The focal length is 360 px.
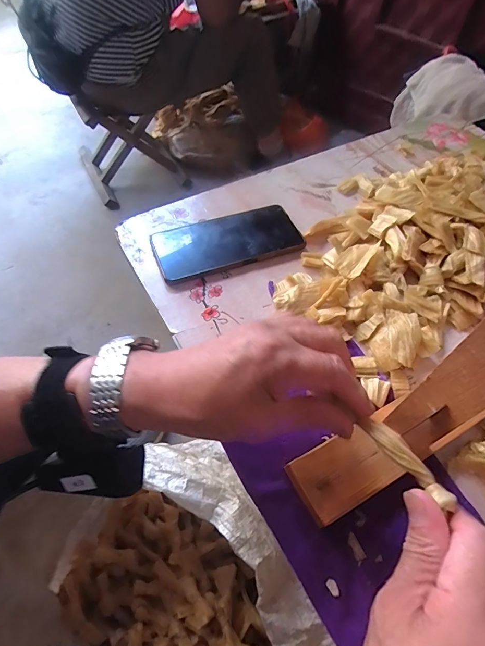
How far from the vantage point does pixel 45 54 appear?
861mm

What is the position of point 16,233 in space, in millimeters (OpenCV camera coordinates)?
(-682, -272, 1066)

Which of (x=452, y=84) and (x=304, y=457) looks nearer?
(x=304, y=457)

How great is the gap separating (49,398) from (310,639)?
0.293 meters

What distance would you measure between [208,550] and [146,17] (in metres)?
1.072

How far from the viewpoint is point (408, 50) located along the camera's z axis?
4.288 feet

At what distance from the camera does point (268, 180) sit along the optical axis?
48.7cm

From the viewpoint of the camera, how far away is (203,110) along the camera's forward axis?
1185 mm

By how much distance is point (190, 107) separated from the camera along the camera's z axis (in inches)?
47.96

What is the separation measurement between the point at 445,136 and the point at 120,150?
3.202ft

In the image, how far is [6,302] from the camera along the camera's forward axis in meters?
1.028

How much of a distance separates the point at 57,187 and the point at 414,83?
112.3 cm

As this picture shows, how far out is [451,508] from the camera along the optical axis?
209 mm

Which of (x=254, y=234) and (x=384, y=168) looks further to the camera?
(x=384, y=168)

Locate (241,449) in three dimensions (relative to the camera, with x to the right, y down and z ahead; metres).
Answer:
(-0.001, 0.097, 0.277)

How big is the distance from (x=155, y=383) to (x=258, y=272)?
0.216 meters

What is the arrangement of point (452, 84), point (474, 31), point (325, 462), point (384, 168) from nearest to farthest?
point (325, 462), point (384, 168), point (452, 84), point (474, 31)

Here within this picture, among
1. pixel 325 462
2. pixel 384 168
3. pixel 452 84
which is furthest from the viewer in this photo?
pixel 452 84

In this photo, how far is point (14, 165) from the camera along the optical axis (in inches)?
49.61

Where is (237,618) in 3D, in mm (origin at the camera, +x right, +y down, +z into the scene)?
(-6, 327, 404)

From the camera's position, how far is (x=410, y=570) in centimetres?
19.3

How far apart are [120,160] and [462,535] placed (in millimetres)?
1271

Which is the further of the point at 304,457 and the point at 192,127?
the point at 192,127
